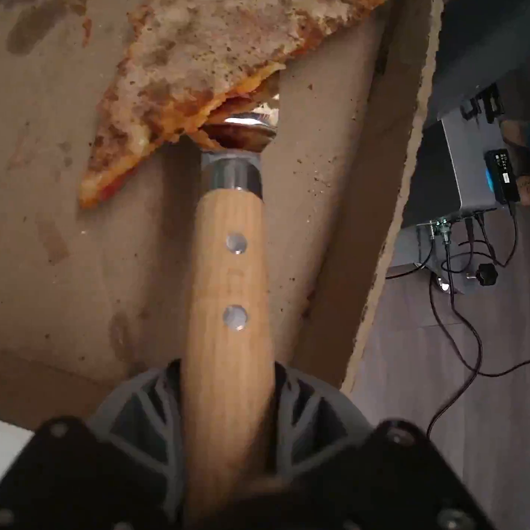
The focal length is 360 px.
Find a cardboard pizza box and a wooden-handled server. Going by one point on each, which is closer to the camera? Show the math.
Cardboard pizza box: pixel (13, 302), depth ~ 15.9 cm
Wooden-handled server: pixel (228, 351), depth ~ 10.4 cm
Compare the depths: 10.4 < 15.9
Answer: wooden-handled server
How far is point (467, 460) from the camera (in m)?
0.964
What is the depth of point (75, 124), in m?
0.169
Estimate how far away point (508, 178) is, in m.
0.639
